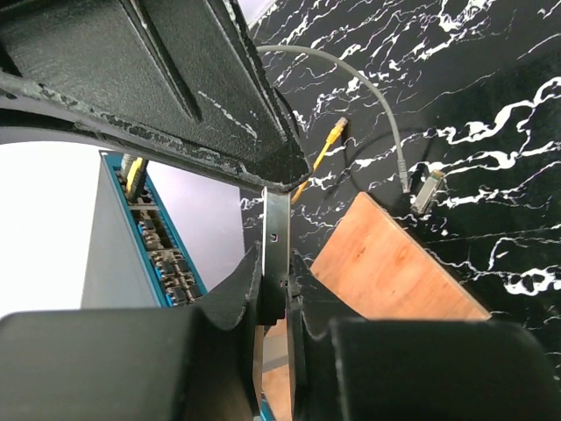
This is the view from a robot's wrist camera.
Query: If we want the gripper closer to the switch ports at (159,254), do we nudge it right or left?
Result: left
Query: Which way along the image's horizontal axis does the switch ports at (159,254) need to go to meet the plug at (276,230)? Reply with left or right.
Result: right
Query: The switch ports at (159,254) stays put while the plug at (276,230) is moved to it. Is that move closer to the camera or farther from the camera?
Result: farther
